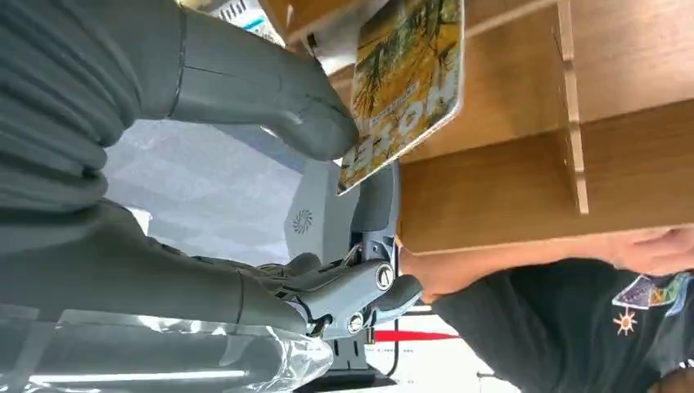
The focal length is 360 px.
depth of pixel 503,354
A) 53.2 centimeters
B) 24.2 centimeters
A
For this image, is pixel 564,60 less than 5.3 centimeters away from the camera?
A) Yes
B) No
B
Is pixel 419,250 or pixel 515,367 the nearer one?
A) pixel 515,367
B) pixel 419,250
B
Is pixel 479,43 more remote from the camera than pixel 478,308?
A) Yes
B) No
B
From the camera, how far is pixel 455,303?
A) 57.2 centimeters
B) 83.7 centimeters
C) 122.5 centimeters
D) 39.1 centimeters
A
